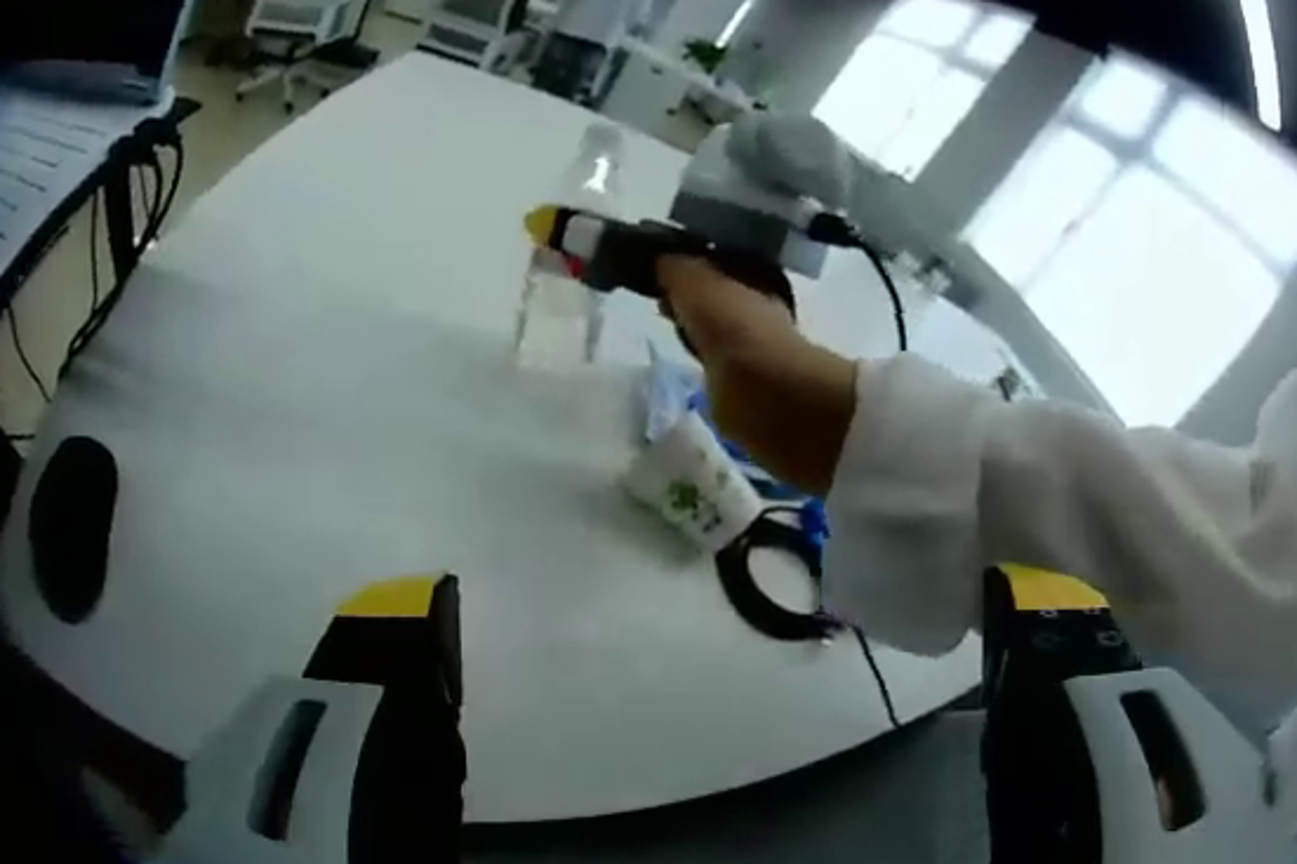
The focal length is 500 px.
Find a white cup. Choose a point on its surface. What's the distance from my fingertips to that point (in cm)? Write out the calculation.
Where the fingertips would meet: pixel (697, 560), depth ≈ 12.4 cm
White cup: pixel (683, 474), depth ≈ 30.8 cm
Ahead = object depth - fingertip depth = 30.8 - 12.4 = 18.4 cm
Right of the fingertips ≈ -1.2 cm
Down from the fingertips ≈ 1.6 cm
Straight-line distance = √(ahead² + right² + down²) = √(18.4² + (-1.2)² + 1.6²) = 18.5 cm
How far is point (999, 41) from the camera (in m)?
2.629
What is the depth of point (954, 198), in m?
2.876
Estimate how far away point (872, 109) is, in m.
3.645
